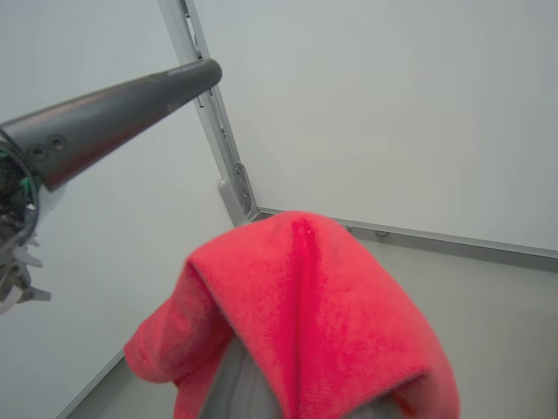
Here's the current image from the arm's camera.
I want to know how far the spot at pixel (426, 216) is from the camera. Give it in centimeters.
64.6 cm

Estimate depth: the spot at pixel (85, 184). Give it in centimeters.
48.5 cm

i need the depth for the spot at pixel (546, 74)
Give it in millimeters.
409 mm

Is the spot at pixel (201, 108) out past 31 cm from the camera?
Yes

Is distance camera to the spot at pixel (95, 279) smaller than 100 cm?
Yes

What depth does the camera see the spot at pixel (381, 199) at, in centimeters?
68.2 cm

